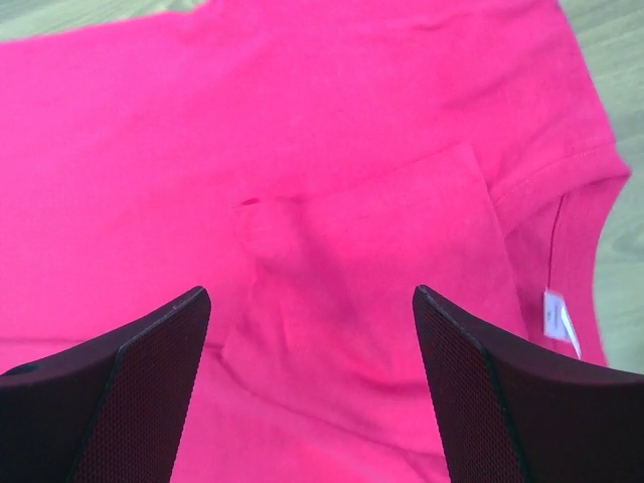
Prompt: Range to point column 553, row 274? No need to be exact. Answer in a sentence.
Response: The distance from the camera to point column 553, row 274 is 24 centimeters.

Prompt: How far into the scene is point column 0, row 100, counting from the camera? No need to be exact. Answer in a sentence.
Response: Point column 0, row 100 has a depth from the camera of 29 centimeters.

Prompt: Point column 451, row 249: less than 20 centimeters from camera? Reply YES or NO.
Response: NO

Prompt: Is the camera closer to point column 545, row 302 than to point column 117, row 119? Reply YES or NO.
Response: YES

